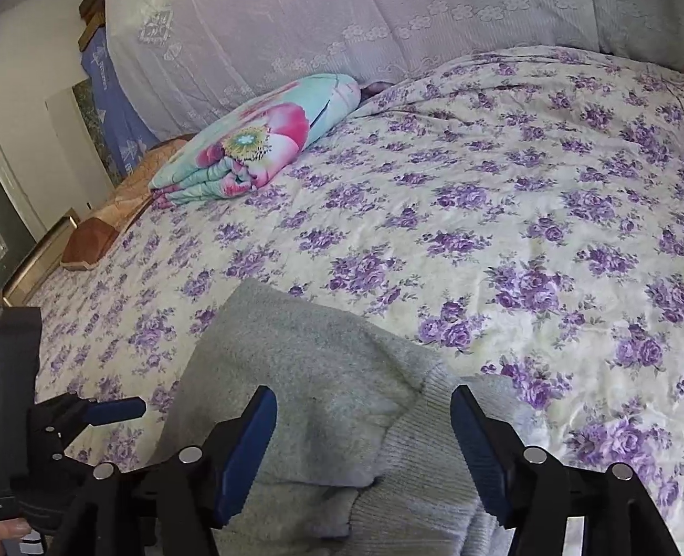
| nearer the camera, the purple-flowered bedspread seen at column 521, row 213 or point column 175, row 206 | the purple-flowered bedspread seen at column 521, row 213 |
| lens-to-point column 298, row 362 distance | 16.1 cm |
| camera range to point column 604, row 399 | 15.0 cm |
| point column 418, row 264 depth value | 29.9 cm |
